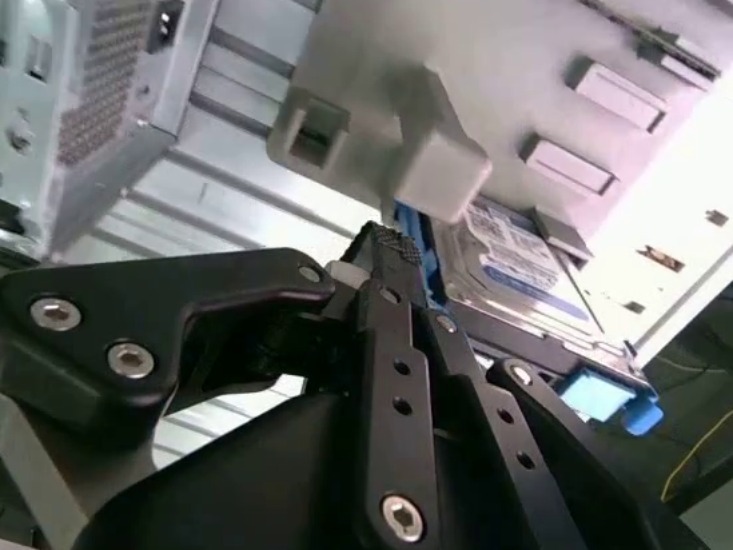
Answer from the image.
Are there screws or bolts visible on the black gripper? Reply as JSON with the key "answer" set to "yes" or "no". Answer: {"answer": "yes"}
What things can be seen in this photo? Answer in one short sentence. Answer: A black robot gripper, a hard drive with blue plastic parts, an open metal computer case, and a yellow cable are in view.
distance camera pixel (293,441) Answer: Estimated at 7.6 cm.
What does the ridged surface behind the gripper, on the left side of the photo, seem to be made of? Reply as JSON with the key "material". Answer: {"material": "metal"}
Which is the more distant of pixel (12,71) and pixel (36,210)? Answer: I think pixel (36,210).
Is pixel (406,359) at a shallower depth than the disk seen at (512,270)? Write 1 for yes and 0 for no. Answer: 1
